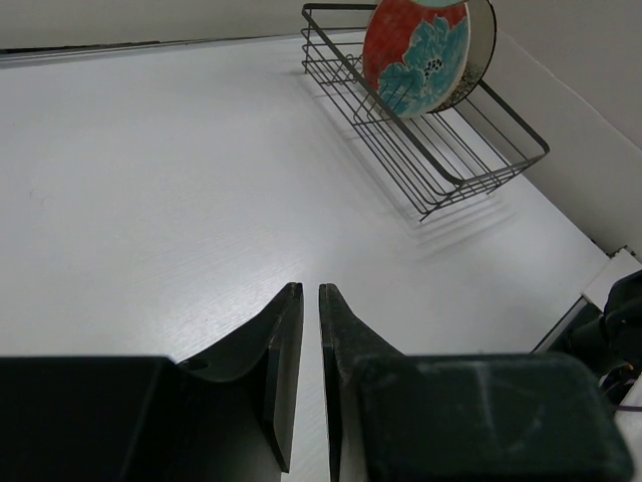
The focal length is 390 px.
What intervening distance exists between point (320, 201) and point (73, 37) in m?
0.450

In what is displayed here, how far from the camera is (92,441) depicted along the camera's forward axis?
0.098 ft

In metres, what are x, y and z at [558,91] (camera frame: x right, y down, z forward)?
(0.435, -0.287, 0.720)

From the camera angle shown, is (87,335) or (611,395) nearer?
(87,335)

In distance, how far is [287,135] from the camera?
0.613 metres

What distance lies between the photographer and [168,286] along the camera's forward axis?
0.420 metres

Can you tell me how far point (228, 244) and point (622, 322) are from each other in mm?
471

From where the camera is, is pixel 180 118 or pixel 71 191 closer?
pixel 71 191

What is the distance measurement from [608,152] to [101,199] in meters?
0.812

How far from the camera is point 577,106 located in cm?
70.5

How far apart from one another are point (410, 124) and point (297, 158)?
274mm

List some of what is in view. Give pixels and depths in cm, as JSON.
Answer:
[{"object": "red plate", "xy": [416, 55], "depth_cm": 64.4}]

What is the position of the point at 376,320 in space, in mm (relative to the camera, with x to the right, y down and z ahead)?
(64, 90, 476)

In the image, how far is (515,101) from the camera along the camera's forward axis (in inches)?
30.75

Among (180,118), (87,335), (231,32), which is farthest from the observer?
(231,32)

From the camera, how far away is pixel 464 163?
726 mm

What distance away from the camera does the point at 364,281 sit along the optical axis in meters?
0.503

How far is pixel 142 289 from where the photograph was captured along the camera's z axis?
16.14 inches
